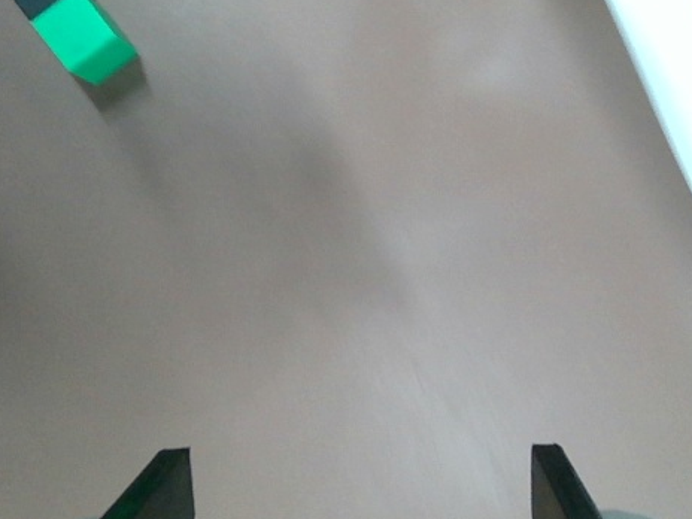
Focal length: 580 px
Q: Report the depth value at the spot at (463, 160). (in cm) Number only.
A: 37.6
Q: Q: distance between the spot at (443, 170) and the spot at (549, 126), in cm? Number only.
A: 7.9
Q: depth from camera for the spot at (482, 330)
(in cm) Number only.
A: 37.6
